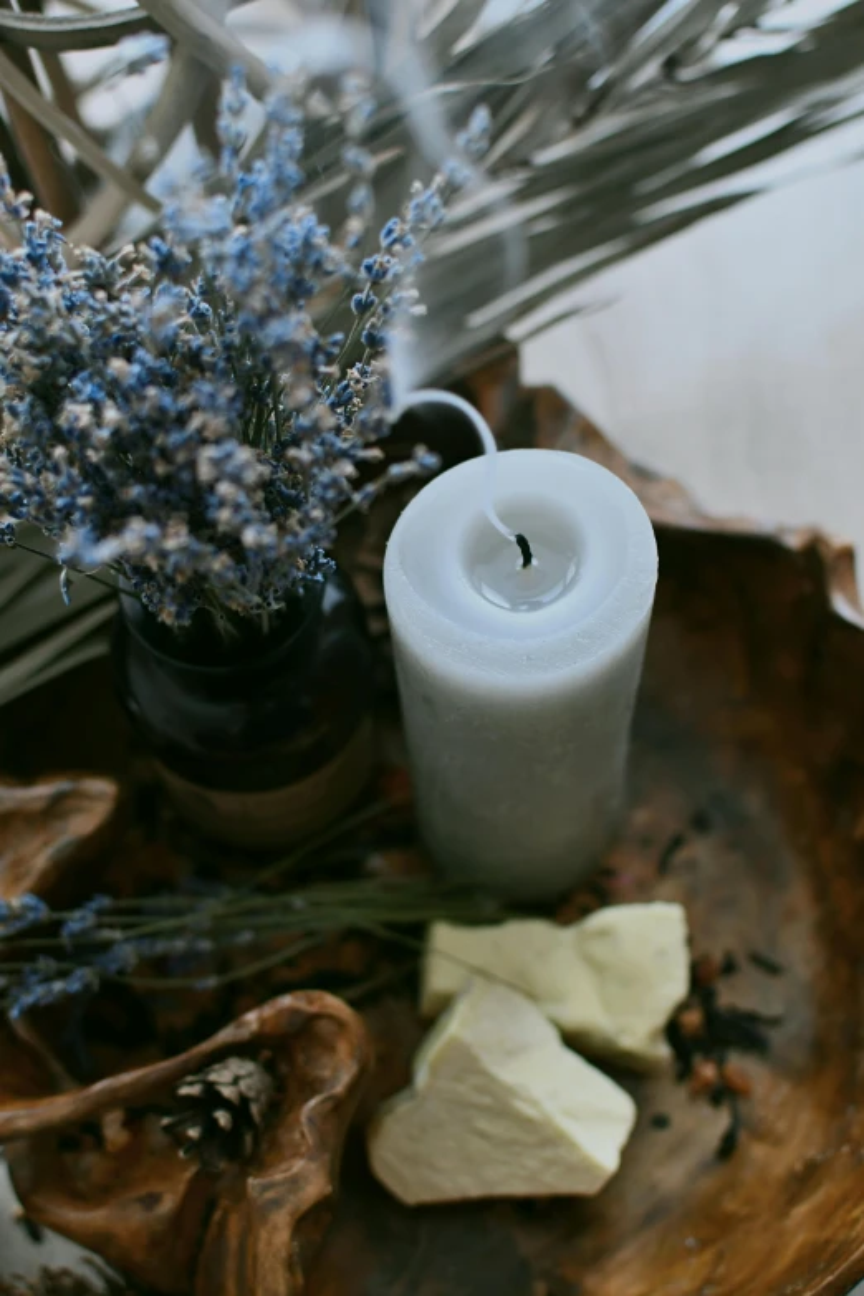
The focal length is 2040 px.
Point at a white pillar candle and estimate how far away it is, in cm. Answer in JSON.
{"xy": [520, 662], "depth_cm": 54.1}
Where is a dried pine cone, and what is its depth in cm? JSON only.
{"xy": [220, 1111], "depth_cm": 55.1}
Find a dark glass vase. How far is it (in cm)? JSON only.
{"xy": [254, 714], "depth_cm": 57.3}
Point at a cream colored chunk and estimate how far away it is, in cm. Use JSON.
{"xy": [499, 1109], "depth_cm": 59.0}
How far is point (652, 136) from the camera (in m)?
0.647
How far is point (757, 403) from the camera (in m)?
0.794
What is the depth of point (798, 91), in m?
0.651
